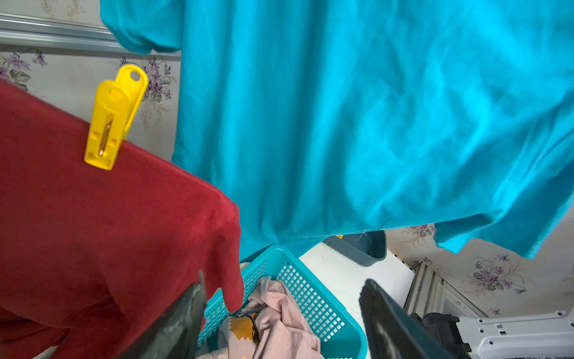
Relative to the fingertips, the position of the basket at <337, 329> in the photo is lower.
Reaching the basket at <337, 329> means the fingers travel 115 mm to the right, 372 mm down and 180 mm forward.
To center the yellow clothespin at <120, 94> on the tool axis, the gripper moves 79 mm to the left and 78 mm up.
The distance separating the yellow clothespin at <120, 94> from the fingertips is 118 mm.
